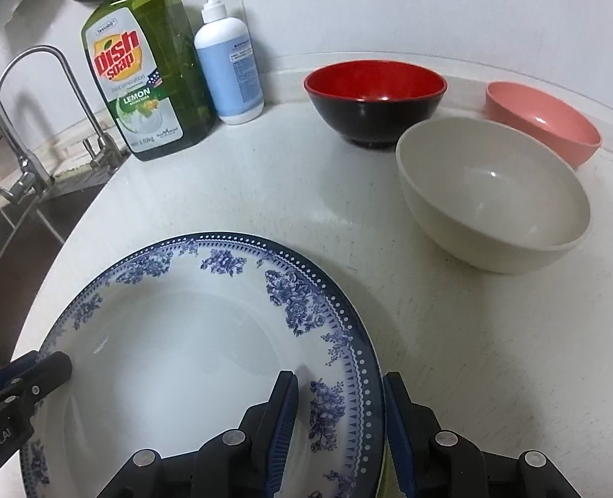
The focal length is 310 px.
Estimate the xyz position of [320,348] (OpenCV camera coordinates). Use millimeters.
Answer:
(5, 41, 122)

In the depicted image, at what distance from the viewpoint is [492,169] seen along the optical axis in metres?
0.19

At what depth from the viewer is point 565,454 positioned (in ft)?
0.28

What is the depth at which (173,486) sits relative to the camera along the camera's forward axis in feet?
0.19

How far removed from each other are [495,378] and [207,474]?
13.7 cm

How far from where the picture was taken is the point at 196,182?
0.888 feet

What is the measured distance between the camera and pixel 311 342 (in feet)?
0.41

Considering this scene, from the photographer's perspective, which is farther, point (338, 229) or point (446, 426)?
point (338, 229)

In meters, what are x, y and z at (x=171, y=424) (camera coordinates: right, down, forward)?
(-0.070, 0.083, 0.124)

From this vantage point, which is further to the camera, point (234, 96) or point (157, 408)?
point (234, 96)

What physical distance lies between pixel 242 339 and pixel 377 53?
0.33 metres

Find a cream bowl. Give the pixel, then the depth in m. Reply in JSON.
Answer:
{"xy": [494, 204], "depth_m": 0.194}

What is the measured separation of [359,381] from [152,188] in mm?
277

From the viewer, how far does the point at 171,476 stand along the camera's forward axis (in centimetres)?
6.0

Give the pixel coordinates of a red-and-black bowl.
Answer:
(374, 100)

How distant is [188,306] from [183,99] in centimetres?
23.6

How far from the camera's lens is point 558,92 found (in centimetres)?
23.9

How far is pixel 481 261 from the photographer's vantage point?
5.48 inches

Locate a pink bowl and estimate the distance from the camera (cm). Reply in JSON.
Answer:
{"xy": [544, 120], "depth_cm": 23.7}

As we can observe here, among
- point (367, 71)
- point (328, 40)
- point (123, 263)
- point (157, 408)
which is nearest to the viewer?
point (157, 408)
